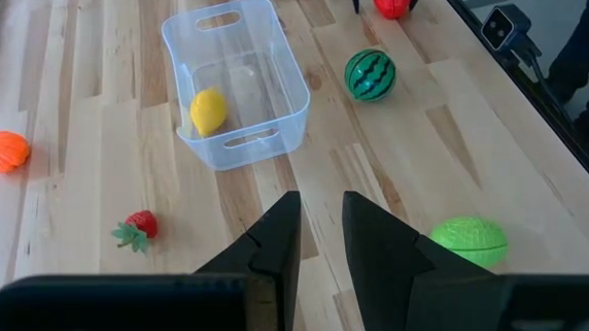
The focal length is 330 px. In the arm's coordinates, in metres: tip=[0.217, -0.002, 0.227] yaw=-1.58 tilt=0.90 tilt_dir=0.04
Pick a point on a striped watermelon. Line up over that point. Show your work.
Striped watermelon: pixel (371, 68)
Where the gripper would land: (324, 305)
Gap right in the picture ≈ 0.066 m
Gap up in the picture ≈ 0.249 m
Picture right, in the arm's axes = (cos(yaw), sin(yaw)) = (cos(-1.58), sin(-1.58)) = (-0.009, -1.000)
Picture up, in the arm's axes = (-sin(yaw), cos(yaw)) = (1.000, -0.009)
Move = gap right * picture right + gap up * picture up = 0.066 * (-0.009, -1.000) + 0.249 * (1.000, -0.009) = (0.248, -0.068) m
New position = tip + move = (0.217, -0.002) + (0.248, -0.068) = (0.465, -0.070) m
Length of the move = sqrt(0.248^2 + (-0.068)^2) = 0.257 m
Lined up to begin with (within 0.02 m)? 0.257 >= 0.02, so no
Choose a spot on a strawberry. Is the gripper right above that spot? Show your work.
Strawberry: pixel (137, 230)
Where the gripper would land: (324, 305)
Gap right in the picture ≈ -0.184 m
Gap up in the picture ≈ 0.065 m
Picture right, in the arm's axes = (cos(yaw), sin(yaw)) = (cos(-1.58), sin(-1.58)) = (-0.009, -1.000)
Picture up, in the arm's axes = (-sin(yaw), cos(yaw)) = (1.000, -0.009)
Move = gap right * picture right + gap up * picture up = -0.184 * (-0.009, -1.000) + 0.065 * (1.000, -0.009) = (0.067, 0.183) m
New position = tip + move = (0.217, -0.002) + (0.067, 0.183) = (0.284, 0.181) m
Length of the move = sqrt(0.067^2 + 0.183^2) = 0.195 m
Lined up (within 0.02 m)? 0.195 >= 0.02, so no
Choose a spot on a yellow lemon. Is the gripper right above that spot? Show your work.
Yellow lemon: pixel (206, 110)
Where the gripper would land: (324, 305)
Gap right in the picture ≈ -0.130 m
Gap up in the picture ≈ 0.204 m
Picture right, in the arm's axes = (cos(yaw), sin(yaw)) = (cos(-1.58), sin(-1.58)) = (-0.009, -1.000)
Picture up, in the arm's axes = (-sin(yaw), cos(yaw)) = (1.000, -0.009)
Move = gap right * picture right + gap up * picture up = -0.130 * (-0.009, -1.000) + 0.204 * (1.000, -0.009) = (0.205, 0.128) m
New position = tip + move = (0.217, -0.002) + (0.205, 0.128) = (0.422, 0.126) m
Length of the move = sqrt(0.205^2 + 0.128^2) = 0.242 m
Lined up (within 0.02 m)? 0.242 >= 0.02, so no
